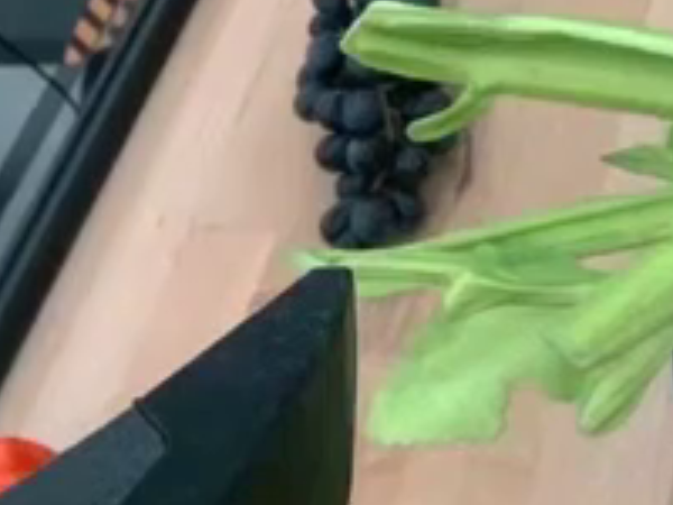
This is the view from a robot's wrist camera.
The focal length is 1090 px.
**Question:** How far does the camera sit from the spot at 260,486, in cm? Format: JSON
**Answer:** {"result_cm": 7.1}

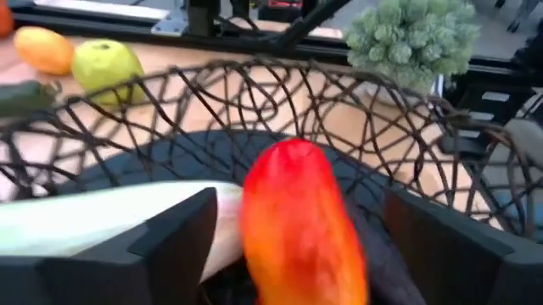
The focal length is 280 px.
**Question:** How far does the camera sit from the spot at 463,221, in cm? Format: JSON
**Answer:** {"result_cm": 7.4}

